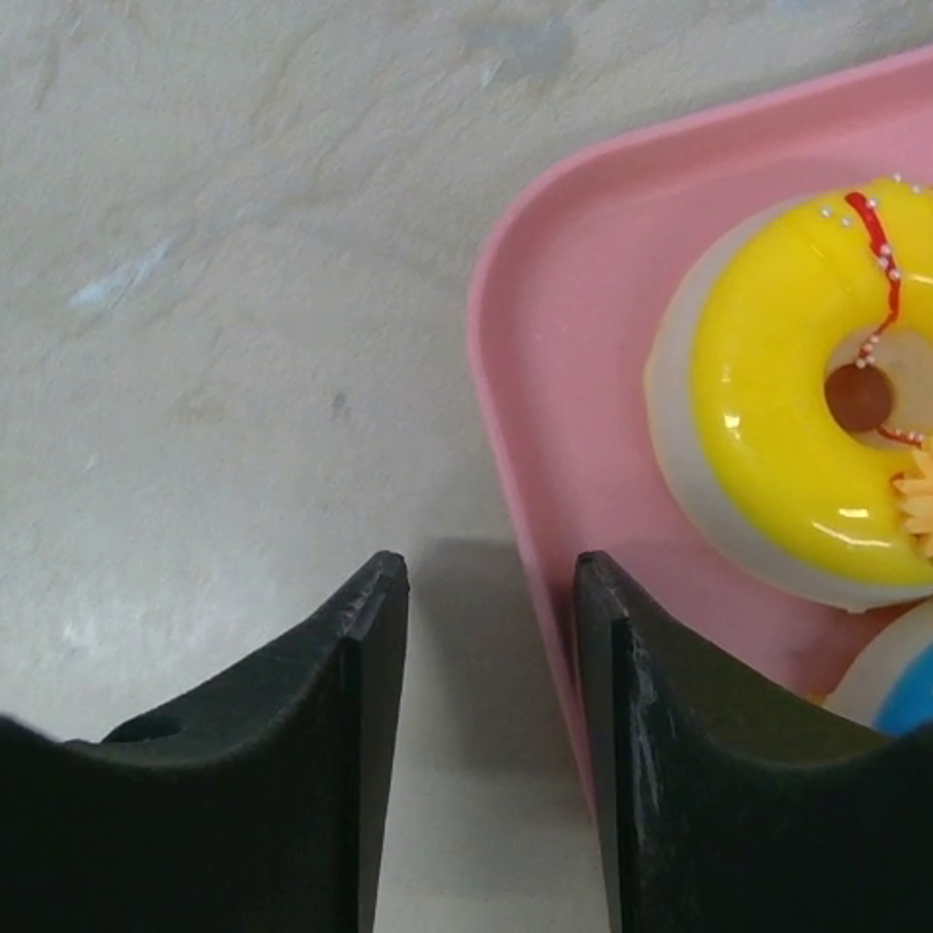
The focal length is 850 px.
- Gripper yanks the yellow doughnut near [873, 389] sideways, camera view: which way does it go, right or left?
- Left
- If an object sitting exactly at the photo's centre swapped places with the yellow doughnut near [873, 389], which way would the yellow doughnut near [873, 389] move, left or right?
- Left
